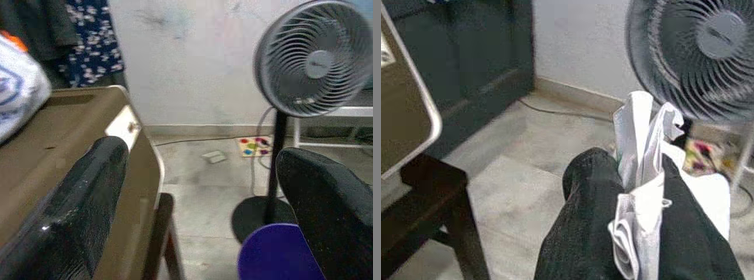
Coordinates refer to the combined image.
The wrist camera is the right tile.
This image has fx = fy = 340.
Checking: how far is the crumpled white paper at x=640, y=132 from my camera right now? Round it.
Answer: about 3 in
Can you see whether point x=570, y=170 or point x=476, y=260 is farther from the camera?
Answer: point x=476, y=260
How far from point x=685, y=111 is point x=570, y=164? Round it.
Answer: about 18 in
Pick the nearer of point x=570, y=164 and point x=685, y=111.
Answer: point x=570, y=164
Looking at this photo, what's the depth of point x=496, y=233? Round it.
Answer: about 39 in
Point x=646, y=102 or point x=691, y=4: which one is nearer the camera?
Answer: point x=646, y=102
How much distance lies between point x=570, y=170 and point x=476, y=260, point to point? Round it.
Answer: about 27 in
